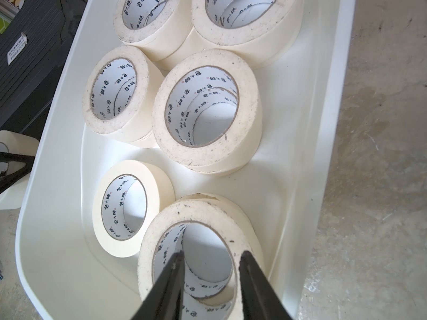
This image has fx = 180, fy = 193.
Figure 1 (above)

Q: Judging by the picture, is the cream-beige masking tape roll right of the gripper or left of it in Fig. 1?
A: left
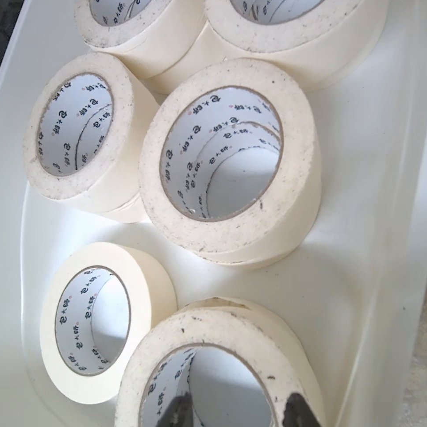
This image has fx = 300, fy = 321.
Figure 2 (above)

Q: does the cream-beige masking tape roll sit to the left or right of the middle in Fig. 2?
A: left
